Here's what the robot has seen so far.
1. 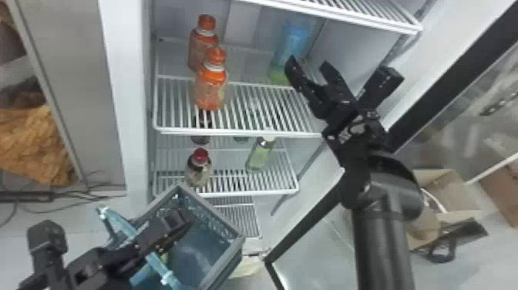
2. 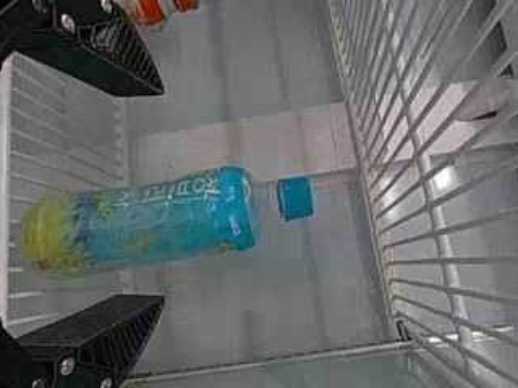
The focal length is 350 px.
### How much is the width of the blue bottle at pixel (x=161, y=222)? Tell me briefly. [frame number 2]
The blue bottle at pixel (x=161, y=222): about 5.2 centimetres.

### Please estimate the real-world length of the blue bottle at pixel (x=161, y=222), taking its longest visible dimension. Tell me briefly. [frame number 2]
Around 16.4 centimetres long.

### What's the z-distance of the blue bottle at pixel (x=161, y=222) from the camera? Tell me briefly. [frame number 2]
23.6 centimetres, roughly.

